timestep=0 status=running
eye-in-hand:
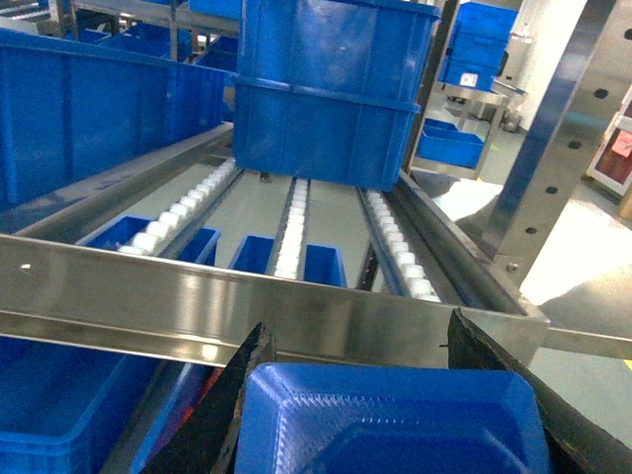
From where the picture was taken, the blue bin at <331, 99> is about 71.4 cm away.
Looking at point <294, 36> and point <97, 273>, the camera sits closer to point <97, 273>.
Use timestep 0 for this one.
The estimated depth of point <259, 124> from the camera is 73.3 cm.
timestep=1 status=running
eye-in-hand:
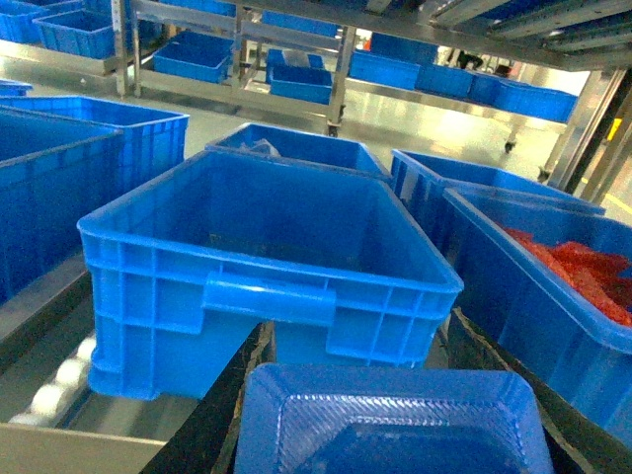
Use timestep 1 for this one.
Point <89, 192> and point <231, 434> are 67.5 cm apart.
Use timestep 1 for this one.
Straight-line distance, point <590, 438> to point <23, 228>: 56.3 cm.
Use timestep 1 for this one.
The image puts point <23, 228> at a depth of 46.3 cm.
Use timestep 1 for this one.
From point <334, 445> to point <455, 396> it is 2.1 cm.
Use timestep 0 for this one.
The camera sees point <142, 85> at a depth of 62.7 cm.
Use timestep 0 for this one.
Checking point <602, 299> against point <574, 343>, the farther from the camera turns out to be point <602, 299>.
